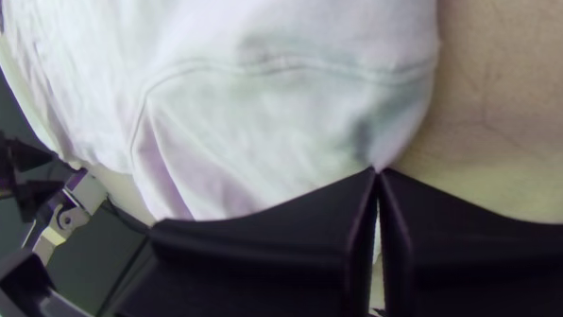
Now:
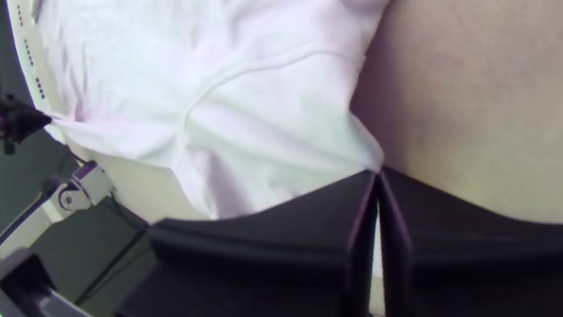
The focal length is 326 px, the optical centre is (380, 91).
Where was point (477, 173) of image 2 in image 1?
out of view
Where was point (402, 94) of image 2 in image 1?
[453, 37]
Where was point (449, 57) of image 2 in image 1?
out of view
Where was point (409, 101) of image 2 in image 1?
[465, 50]
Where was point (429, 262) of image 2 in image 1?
on the gripper
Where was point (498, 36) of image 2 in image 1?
out of view
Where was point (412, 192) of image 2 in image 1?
on the gripper
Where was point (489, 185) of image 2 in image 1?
out of view
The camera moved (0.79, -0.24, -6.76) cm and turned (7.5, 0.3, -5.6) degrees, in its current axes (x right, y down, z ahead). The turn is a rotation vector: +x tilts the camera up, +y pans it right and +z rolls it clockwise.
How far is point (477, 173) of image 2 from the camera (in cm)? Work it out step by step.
In image 1: out of view, so can't triangulate
Depth by eye ≈ 15.2 cm
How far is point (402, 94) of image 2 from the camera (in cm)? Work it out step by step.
In image 1: (453, 37)
Lens distortion: small
With the camera's turn undone = (453, 37) rotated by (-7.5, -0.3, 5.6) degrees = (453, 87)
Shift in x = 453 − 402 = 51 px
Pixels from centre = 453 − 380 = 73 px
Depth = (focal length × move right − pixels from centre × move ahead) / shift = (326 × 0.79 − 73 × (-6.76)) / 51 = (257.54 − (-493.48)) / 51 = 751.02 / 51 = 14.7 cm
